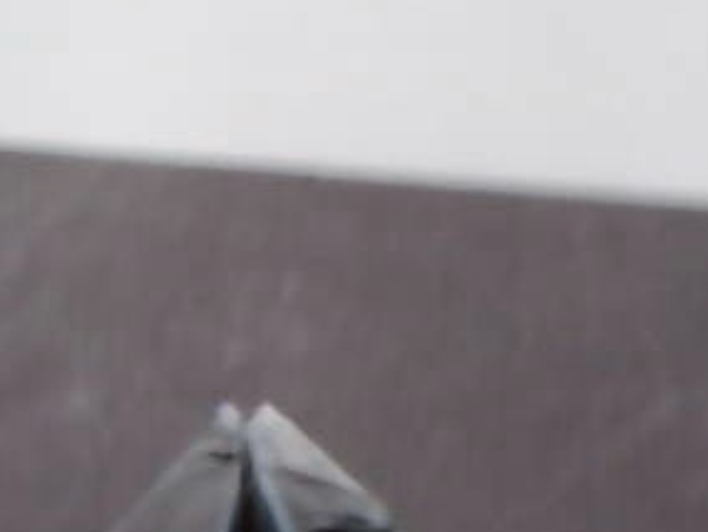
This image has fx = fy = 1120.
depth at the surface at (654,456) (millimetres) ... 521
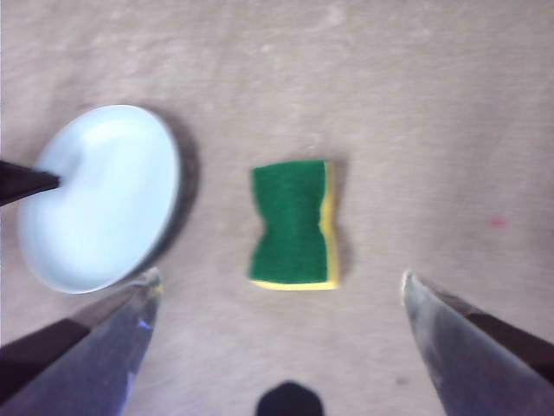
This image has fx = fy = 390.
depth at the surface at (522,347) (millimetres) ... 65
